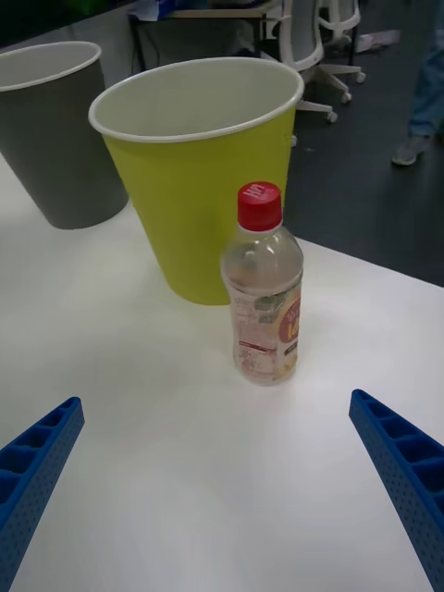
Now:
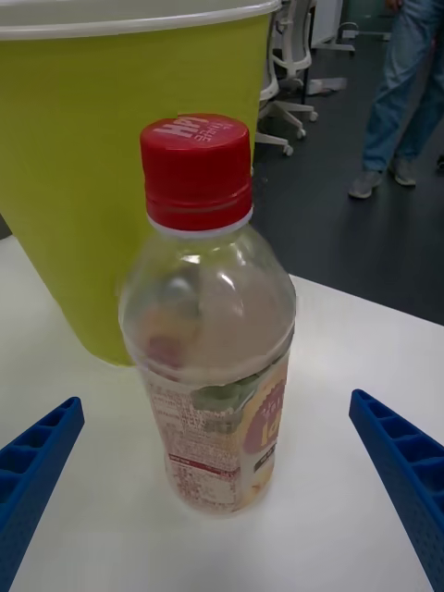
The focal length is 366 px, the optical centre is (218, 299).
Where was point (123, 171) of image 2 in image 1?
[215, 192]
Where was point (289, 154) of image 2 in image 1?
[333, 120]
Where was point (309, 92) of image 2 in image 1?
[357, 49]
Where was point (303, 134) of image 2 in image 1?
[349, 98]
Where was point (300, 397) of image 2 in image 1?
[317, 325]
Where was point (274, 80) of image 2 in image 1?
[319, 45]
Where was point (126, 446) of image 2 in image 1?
[208, 350]
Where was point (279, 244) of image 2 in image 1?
[320, 213]
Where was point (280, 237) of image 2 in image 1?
[321, 206]
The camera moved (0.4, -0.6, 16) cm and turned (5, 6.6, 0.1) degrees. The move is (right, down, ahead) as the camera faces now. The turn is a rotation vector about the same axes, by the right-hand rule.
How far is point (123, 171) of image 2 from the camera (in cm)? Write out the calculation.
Same point in image 1: (215, 192)
Lens distortion: small
With the camera's turn undone = (215, 192) rotated by (-5, -6.6, -0.1) degrees = (173, 225)
Shift in y = 225 - 171 = 54 px
Pixels from centre = 225 - 299 = -74 px
Depth = (focal length * move down - pixels from centre * move ahead) / shift = (366 * (-0.6) - (-74) * 16) / 54 = (-219.6 - (-1184)) / 54 = 964.4 / 54 = 17.9 cm
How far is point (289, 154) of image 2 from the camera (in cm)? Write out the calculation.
Same point in image 1: (333, 120)
Lens distortion: small
With the camera's turn undone = (333, 120) rotated by (-5, -6.6, -0.1) degrees = (285, 162)
Shift in y = 162 - 154 = 8 px, too small to triangulate
Depth ~ 247.6 cm
